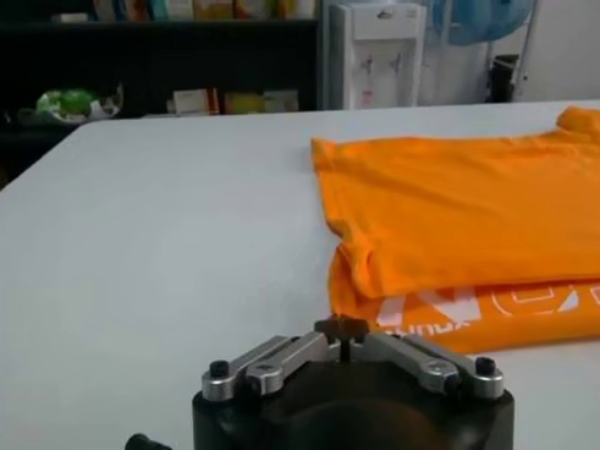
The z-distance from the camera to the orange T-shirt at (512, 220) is 33 cm.
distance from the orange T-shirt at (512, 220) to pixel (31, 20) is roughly 193 cm
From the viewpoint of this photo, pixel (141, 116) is 175 cm away.
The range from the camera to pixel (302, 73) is 174 cm.
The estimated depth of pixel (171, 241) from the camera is 32 cm.
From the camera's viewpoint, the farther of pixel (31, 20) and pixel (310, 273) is pixel (31, 20).
